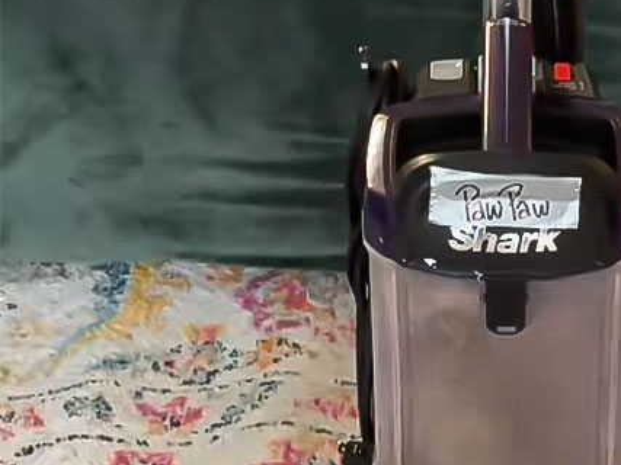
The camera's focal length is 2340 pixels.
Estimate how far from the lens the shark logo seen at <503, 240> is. 143.5 cm
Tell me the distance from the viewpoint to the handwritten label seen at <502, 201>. 143.2 cm
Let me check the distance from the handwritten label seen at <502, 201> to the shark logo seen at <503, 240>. 2.4 cm
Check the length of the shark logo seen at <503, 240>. 6.6 cm
